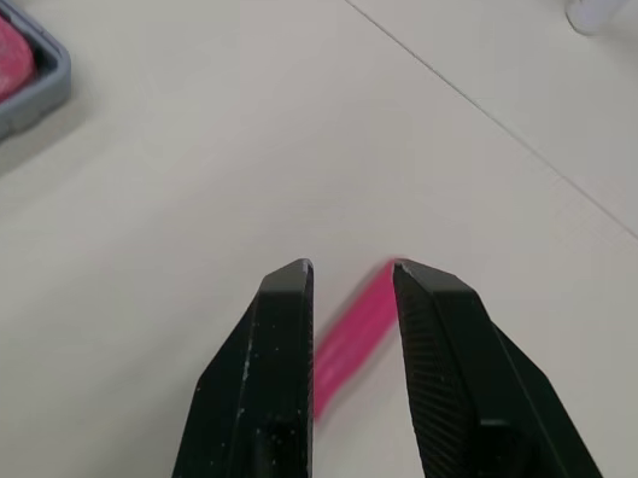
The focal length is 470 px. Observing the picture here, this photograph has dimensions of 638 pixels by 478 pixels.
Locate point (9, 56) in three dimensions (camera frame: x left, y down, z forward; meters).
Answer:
(0.136, -0.080, 0.203)

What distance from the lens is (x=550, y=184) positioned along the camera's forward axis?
30.9cm

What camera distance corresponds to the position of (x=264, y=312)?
7.2cm

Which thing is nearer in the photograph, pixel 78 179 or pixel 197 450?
pixel 197 450

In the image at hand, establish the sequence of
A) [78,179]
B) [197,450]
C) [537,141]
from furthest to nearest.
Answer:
[537,141] → [78,179] → [197,450]

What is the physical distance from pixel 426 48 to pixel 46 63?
0.780ft

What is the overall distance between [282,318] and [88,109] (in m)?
0.203

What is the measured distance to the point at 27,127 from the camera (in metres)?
0.215

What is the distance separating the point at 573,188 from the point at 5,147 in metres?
0.330

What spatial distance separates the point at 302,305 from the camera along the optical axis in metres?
0.074

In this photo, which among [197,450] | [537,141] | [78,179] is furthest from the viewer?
[537,141]

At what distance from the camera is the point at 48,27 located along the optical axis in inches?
9.41

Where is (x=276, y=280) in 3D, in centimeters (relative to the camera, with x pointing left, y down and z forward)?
(0.7, 0.7, 8.2)

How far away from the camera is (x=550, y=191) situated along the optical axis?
30.6 centimetres

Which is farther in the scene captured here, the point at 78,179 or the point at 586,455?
the point at 78,179

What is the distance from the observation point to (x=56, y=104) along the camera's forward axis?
22.0 cm

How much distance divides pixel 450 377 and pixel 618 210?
319mm

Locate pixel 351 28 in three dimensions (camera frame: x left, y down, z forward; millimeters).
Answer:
(-22, -142, 315)

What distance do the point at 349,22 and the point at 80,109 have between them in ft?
0.602

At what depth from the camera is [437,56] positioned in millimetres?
330

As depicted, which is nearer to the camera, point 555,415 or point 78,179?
point 555,415

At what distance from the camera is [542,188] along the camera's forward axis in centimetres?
30.5

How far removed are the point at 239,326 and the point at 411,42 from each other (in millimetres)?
307
